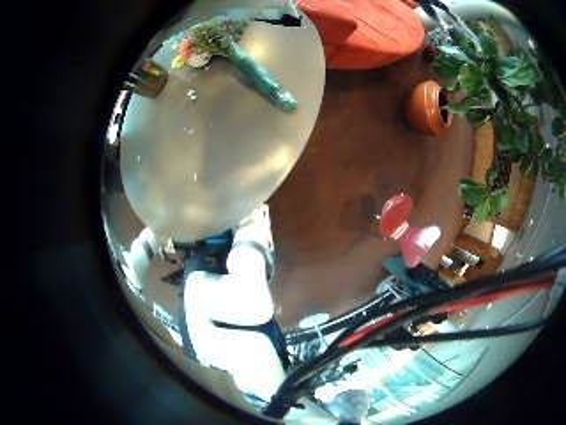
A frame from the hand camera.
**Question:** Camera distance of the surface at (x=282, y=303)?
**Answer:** 530mm

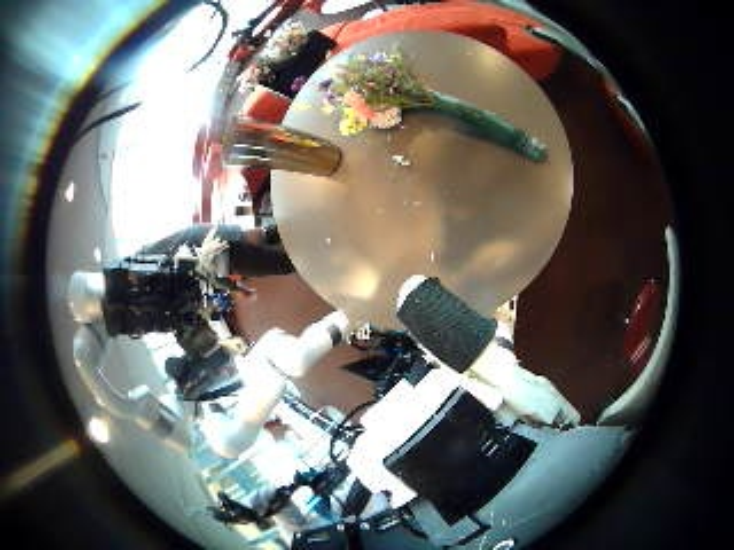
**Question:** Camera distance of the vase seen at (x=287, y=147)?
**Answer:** 317mm

